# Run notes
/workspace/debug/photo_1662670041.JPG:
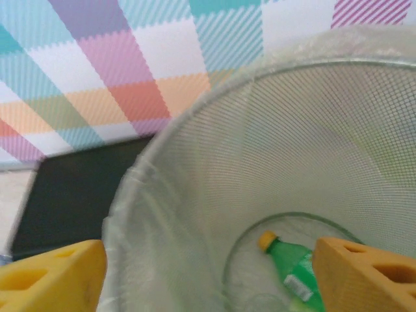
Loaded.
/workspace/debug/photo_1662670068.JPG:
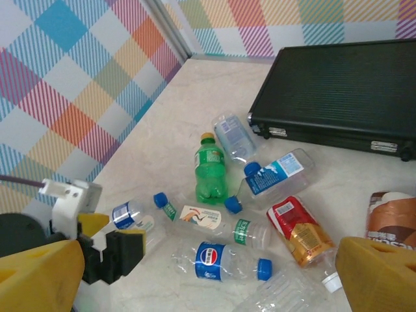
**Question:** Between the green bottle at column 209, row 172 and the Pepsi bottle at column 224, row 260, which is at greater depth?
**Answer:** the green bottle

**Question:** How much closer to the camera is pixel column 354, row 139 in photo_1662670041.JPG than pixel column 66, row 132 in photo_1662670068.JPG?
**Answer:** 44.7 cm

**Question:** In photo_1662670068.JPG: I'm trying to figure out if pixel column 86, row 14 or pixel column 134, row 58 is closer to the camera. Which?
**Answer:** pixel column 86, row 14

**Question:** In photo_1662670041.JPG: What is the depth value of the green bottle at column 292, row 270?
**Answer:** 32.8 cm

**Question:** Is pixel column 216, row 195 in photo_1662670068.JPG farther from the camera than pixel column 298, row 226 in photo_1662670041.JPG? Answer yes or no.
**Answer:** yes

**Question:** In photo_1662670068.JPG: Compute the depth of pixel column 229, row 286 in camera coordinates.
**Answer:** 40.9 cm

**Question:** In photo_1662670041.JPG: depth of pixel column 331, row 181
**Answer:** 29.1 cm

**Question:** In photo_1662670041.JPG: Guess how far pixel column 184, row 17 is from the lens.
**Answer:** 32.9 cm

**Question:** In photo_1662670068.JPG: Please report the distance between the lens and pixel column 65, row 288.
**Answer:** 8.4 cm

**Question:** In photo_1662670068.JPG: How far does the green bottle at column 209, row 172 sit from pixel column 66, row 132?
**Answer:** 44.6 cm

